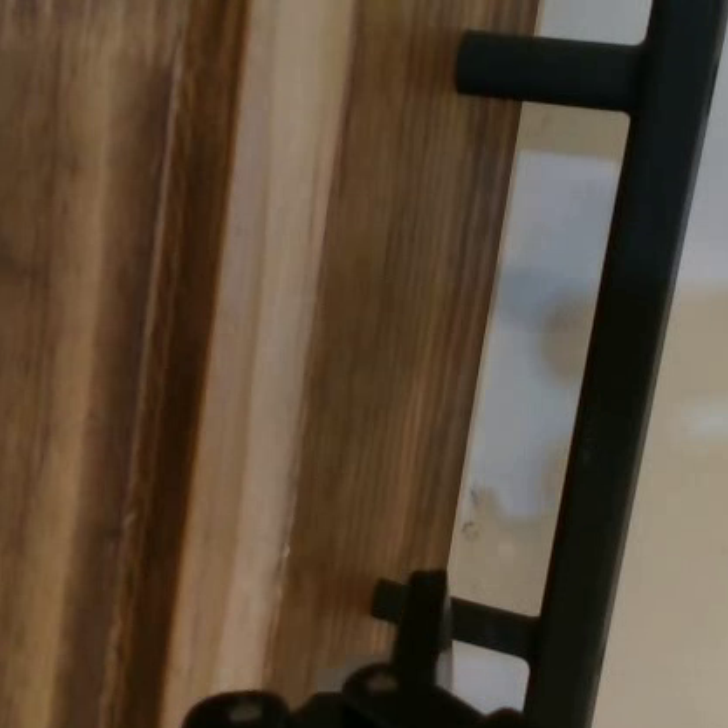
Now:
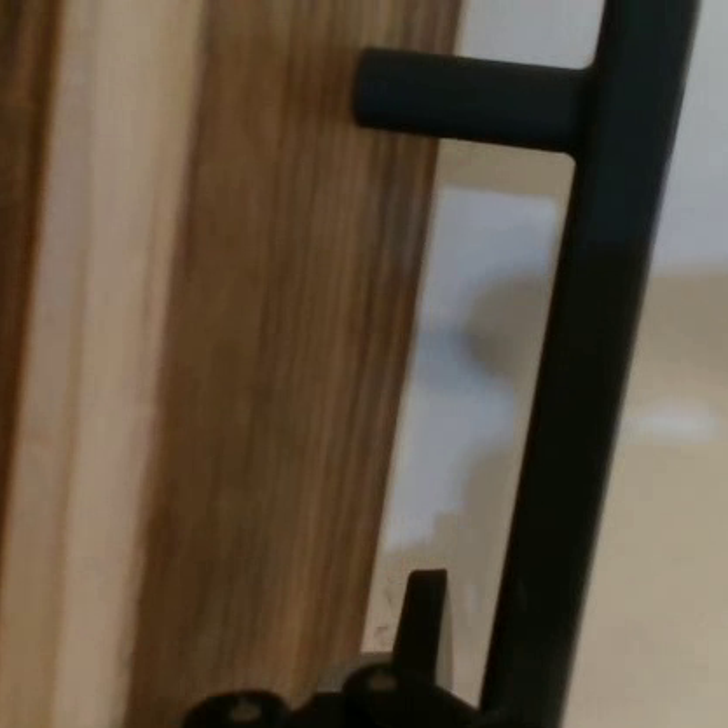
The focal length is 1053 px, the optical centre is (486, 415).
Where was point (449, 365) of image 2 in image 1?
[524, 302]
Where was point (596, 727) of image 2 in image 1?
[644, 605]
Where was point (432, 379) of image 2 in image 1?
[509, 314]
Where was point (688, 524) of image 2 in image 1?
[725, 434]
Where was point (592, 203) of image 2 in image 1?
[643, 153]
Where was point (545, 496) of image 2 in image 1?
[603, 389]
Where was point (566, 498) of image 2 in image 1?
[620, 390]
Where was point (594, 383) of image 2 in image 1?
[643, 297]
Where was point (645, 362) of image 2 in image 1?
[690, 297]
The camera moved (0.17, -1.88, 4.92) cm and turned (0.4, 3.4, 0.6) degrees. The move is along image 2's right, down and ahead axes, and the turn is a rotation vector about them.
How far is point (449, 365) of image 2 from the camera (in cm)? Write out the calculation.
Same point in image 1: (524, 302)
Lens distortion: small
Without the rotation = (524, 302) rotated by (-0.4, -3.4, -0.6) degrees = (460, 309)
Parallax in y = 309 - 365 = -56 px
Pixels from centre = 309 - 415 = -106 px
Depth = (focal length * move down - pixels from centre * move ahead) / parallax = (1053 * (-1.88) - (-106) * 4.92) / (-56) = (-1979.64 - (-521.52)) / (-56) = -1458.12 / (-56) = 26.0 cm
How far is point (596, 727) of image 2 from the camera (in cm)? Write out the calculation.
Same point in image 1: (644, 605)
Lens distortion: small
Without the rotation = (644, 605) rotated by (-0.4, -3.4, -0.6) degrees = (583, 610)
Parallax in y = 610 - 727 = -117 px
Pixels from centre = 610 - 415 = 195 px
Depth = (focal length * move down - pixels from centre * move ahead) / parallax = (1053 * (-1.88) - 195 * 4.92) / (-117) = (-1979.64 - 959.4) / (-117) = -2939.04 / (-117) = 25.1 cm
